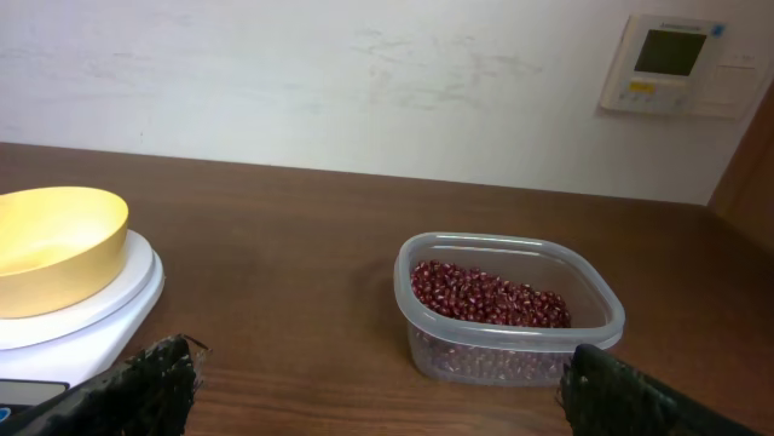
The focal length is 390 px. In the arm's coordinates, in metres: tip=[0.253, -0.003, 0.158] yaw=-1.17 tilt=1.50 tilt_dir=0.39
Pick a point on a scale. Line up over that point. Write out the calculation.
Scale: at (63, 344)
Going straight down, the gripper lands: below the picture
Gap right in the picture ~ -0.208 m
Gap up in the picture ~ 0.122 m
Picture right, in the arm's axes = (cos(yaw), sin(yaw)) = (cos(-1.17), sin(-1.17)) = (0.390, -0.921)
Picture up, in the arm's axes = (-sin(yaw), cos(yaw)) = (0.921, 0.390)
Move = gap right * picture right + gap up * picture up = -0.208 * (0.390, -0.921) + 0.122 * (0.921, 0.390) = (0.031, 0.239) m
New position = tip + move = (0.253, -0.003) + (0.031, 0.239) = (0.284, 0.236) m
Distance to move = sqrt(0.031**2 + 0.239**2) = 0.241 m
Lined up to begin with (within 0.02 m)? 0.241 >= 0.02, so no
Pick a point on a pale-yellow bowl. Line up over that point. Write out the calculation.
Pale-yellow bowl: at (63, 223)
Going straight down, the gripper lands: below the picture
Gap right in the picture ~ -0.264 m
Gap up in the picture ~ 0.217 m
Picture right, in the arm's axes = (cos(yaw), sin(yaw)) = (cos(-1.17), sin(-1.17)) = (0.390, -0.921)
Picture up, in the arm's axes = (-sin(yaw), cos(yaw)) = (0.921, 0.390)
Move = gap right * picture right + gap up * picture up = -0.264 * (0.390, -0.921) + 0.217 * (0.921, 0.390) = (0.097, 0.328) m
New position = tip + move = (0.253, -0.003) + (0.097, 0.328) = (0.350, 0.325) m
Distance to move = sqrt(0.097**2 + 0.328**2) = 0.342 m
Lined up to begin with (within 0.02 m)? 0.342 >= 0.02, so no
